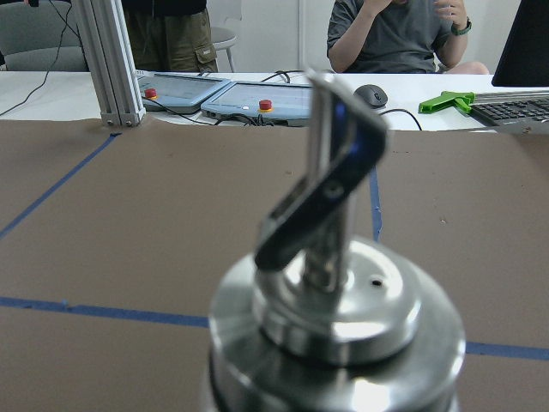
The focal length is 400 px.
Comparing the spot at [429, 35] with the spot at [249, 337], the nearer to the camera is the spot at [249, 337].
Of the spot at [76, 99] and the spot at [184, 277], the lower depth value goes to the spot at [184, 277].
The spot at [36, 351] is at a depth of 30 cm.
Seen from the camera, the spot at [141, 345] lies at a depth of 30 cm.
